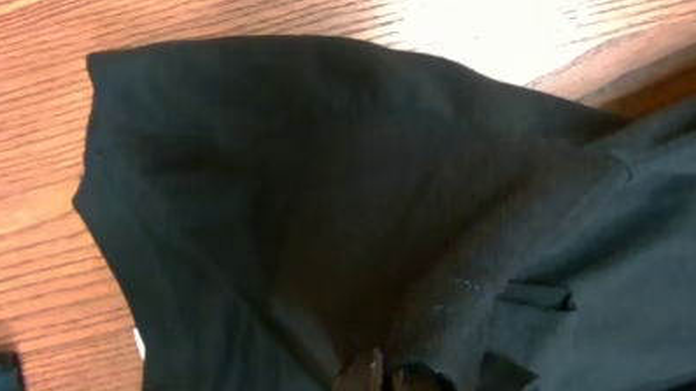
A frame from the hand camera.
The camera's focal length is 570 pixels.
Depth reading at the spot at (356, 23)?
28 cm
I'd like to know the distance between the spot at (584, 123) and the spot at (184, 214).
21 cm
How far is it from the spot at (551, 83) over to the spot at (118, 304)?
25 cm
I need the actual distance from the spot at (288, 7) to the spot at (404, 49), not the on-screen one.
6 cm
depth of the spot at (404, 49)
28 cm
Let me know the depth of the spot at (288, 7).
28 cm
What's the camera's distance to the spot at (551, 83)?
28 cm
